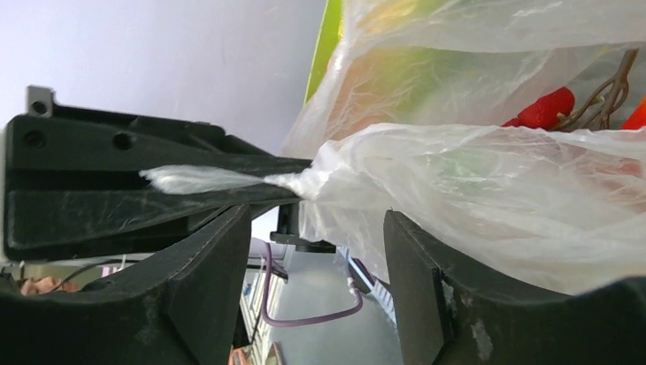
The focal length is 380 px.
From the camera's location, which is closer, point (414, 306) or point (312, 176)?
point (414, 306)

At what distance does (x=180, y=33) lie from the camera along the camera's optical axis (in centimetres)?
65.5

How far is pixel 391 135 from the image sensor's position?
145mm

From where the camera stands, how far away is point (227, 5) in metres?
0.67

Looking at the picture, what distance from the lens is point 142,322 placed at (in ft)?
0.20

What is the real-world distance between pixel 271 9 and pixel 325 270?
0.49 m

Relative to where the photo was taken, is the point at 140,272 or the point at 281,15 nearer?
the point at 140,272

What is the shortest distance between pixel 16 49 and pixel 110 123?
1.875 feet

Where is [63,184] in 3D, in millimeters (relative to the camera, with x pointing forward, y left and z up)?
(161, 110, -1)

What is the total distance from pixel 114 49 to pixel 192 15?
5.55 inches

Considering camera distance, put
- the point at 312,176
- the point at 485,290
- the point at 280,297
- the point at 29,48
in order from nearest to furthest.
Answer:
the point at 485,290 < the point at 312,176 < the point at 29,48 < the point at 280,297

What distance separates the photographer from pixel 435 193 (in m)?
0.14

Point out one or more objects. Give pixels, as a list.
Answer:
- red strawberry [547,109]

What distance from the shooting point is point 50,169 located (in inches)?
6.09

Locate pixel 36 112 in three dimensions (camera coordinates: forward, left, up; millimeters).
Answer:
(166, 126, 31)

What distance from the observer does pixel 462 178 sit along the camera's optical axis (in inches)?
5.55

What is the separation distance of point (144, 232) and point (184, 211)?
3.7cm

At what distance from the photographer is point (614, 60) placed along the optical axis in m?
0.29
